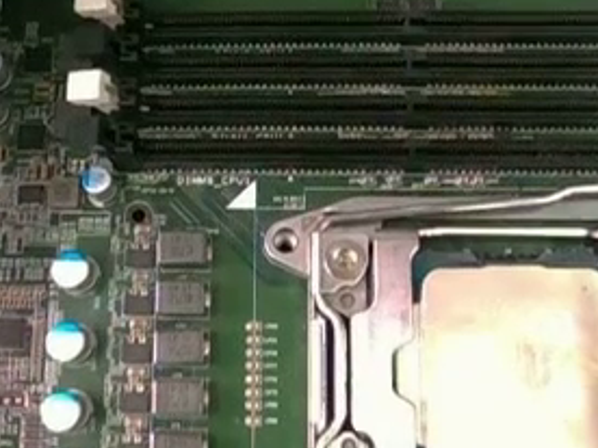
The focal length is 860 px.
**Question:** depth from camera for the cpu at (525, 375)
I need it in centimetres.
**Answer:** Maybe 17.3 centimetres.

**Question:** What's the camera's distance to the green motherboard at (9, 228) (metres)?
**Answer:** Estimated at 0.186 metres.

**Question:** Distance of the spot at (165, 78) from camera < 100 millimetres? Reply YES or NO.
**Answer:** NO

